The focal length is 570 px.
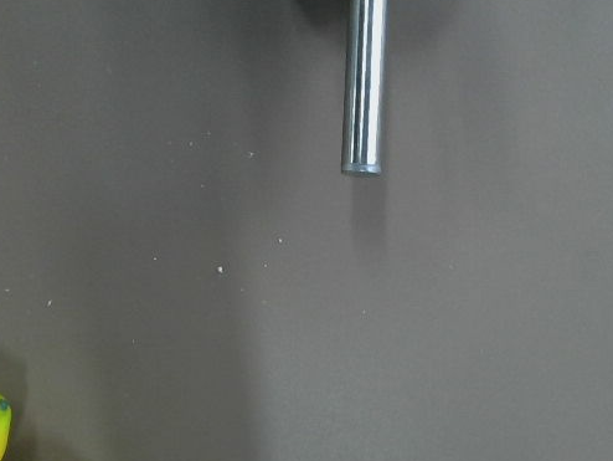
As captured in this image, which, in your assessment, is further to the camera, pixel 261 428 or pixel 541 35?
pixel 261 428

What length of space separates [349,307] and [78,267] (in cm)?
15.2

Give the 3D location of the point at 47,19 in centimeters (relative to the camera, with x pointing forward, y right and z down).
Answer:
(31.9, -13.9, -11.4)

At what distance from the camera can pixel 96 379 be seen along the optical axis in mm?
331

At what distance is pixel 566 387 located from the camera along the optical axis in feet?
1.03

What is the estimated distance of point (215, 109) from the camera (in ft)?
1.04

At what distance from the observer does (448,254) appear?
0.31 metres

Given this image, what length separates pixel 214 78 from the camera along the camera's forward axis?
316 millimetres

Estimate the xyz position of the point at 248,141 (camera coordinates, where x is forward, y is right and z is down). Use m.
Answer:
(0.317, -0.031, -0.049)

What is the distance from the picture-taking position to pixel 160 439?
1.085ft

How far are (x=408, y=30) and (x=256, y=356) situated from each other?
0.20m

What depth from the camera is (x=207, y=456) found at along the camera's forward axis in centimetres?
33.0

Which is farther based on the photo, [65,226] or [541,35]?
[65,226]

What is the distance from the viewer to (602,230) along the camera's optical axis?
1.009ft

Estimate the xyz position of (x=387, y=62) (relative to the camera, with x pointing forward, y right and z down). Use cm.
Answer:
(31.0, 4.4, -9.1)

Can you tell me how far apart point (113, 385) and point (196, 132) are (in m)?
0.15

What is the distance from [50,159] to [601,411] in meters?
0.34

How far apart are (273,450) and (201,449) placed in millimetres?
41

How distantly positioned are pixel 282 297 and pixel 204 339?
0.164ft

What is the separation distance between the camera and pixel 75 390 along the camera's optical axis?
1.088ft
